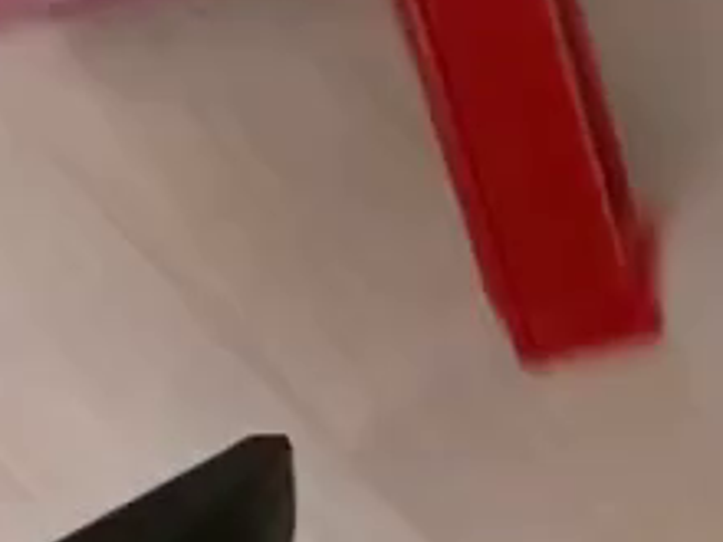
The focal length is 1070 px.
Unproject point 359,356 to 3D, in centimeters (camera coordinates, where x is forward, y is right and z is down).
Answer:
(15.4, 0.0, 1.2)

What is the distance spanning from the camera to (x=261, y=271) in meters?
0.15

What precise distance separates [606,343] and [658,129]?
0.03 m

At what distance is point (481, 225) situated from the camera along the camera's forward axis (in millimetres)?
112

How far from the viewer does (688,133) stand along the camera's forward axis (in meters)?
0.13

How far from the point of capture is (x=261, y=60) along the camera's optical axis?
0.14 meters

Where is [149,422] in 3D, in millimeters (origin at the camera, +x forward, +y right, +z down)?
(167, -31, 23)

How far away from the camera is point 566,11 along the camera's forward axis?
11.3 centimetres

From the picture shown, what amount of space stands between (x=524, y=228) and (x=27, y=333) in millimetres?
88

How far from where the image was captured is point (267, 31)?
5.59 inches

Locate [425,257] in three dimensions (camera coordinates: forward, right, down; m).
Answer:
(0.146, 0.009, -0.002)

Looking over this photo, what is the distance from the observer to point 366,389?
0.508ft

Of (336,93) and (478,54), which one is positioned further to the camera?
(336,93)

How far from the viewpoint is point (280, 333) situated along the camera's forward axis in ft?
0.51

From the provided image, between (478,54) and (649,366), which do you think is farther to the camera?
(649,366)

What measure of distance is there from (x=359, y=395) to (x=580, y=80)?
63 mm

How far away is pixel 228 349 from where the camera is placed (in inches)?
6.26

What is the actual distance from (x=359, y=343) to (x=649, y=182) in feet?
0.15

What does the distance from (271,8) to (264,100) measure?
0.039 feet
